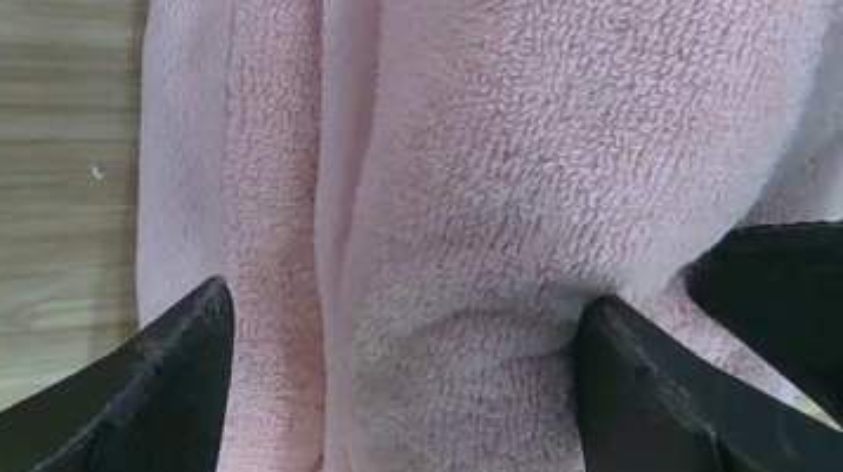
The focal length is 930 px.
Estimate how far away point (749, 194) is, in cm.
13.6
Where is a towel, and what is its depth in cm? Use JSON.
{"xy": [518, 22], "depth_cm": 12.5}
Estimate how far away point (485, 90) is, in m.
0.127
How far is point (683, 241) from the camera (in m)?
0.135
